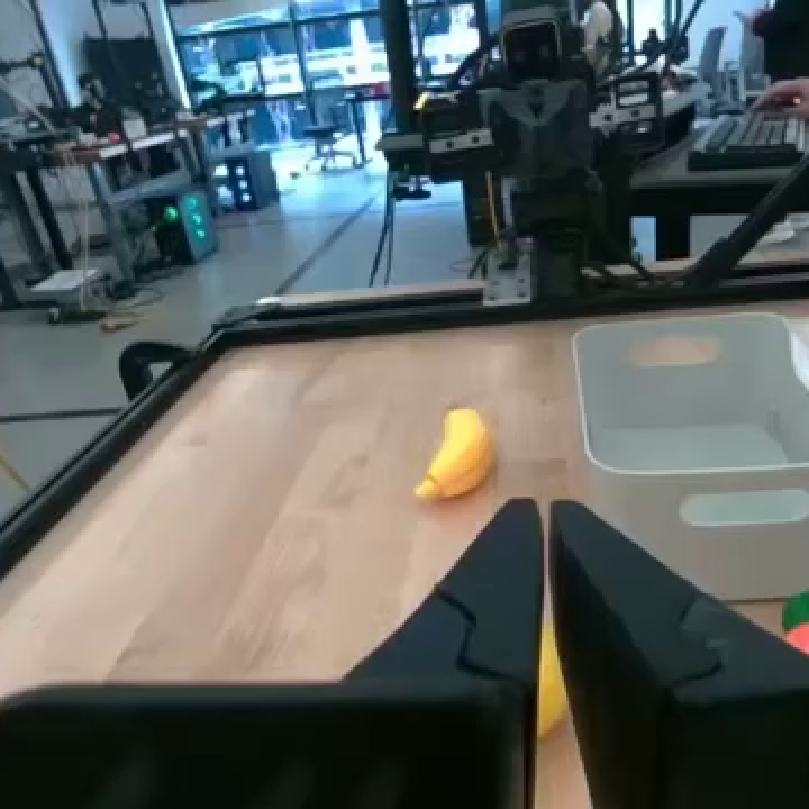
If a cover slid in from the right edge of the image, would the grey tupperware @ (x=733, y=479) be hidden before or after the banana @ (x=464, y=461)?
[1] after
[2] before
2
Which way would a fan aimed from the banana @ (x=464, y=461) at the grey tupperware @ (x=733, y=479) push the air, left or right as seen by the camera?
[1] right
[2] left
1
